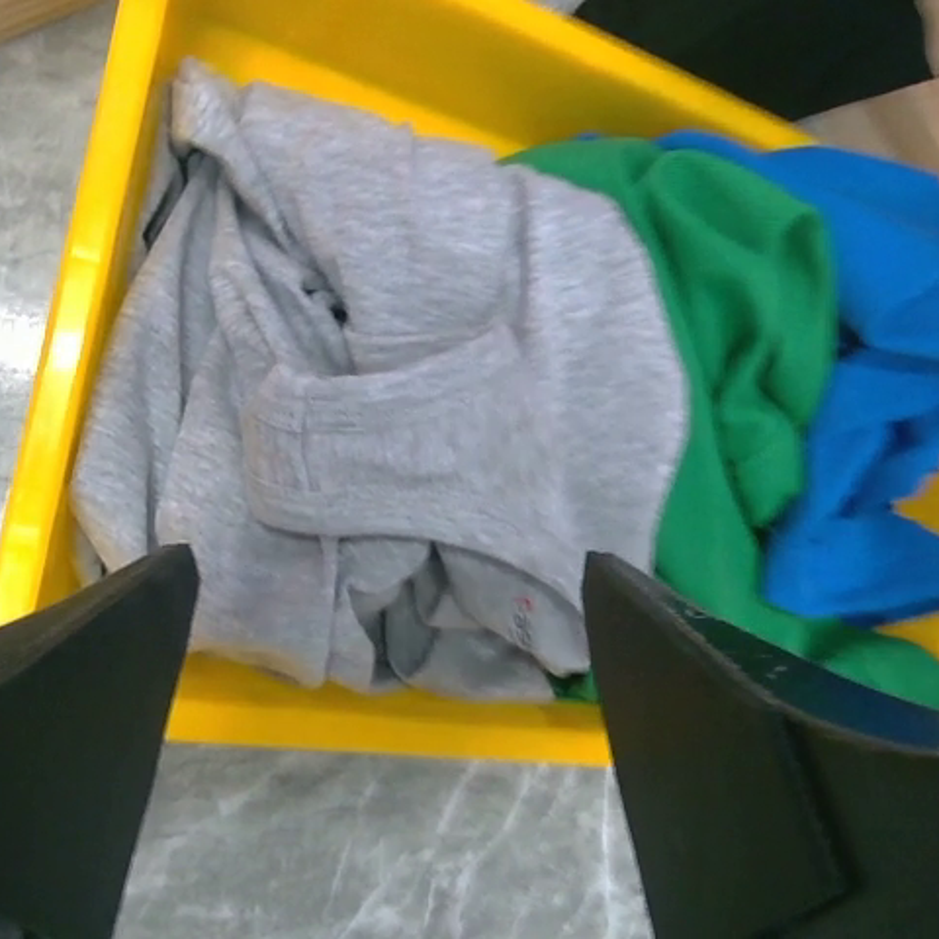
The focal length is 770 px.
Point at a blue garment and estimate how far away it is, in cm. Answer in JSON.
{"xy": [918, 298], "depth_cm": 25.8}
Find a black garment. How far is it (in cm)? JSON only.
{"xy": [793, 57], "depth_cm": 25.7}
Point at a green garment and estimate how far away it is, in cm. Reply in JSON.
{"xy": [740, 249], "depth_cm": 24.2}
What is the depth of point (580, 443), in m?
0.22
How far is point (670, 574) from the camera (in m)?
0.26
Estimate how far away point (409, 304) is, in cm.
22.6
